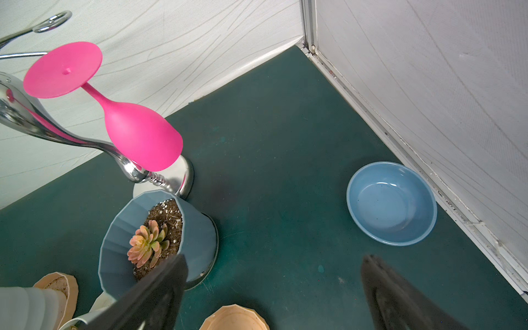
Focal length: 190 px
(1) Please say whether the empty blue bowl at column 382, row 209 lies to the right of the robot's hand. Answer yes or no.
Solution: Yes
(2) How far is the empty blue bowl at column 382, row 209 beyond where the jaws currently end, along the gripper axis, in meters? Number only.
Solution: 0.186
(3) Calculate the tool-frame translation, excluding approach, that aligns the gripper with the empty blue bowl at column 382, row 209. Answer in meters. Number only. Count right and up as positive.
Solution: (0.191, -0.117)
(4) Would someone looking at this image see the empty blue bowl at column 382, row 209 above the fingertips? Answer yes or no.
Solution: Yes
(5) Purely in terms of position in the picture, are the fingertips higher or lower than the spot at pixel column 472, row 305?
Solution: Higher
